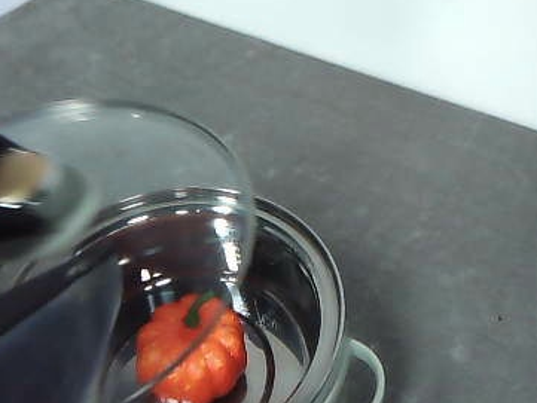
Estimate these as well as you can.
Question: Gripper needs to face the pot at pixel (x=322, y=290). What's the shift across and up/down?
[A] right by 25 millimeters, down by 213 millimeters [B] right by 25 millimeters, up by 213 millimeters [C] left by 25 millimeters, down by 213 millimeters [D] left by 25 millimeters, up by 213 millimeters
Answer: C

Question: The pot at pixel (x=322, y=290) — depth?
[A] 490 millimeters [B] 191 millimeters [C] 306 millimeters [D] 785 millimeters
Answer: A

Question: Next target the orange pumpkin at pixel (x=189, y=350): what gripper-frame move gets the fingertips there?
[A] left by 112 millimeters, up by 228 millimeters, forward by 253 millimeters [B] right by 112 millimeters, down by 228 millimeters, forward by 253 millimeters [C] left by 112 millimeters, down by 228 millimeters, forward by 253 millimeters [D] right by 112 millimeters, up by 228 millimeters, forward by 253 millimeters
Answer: C

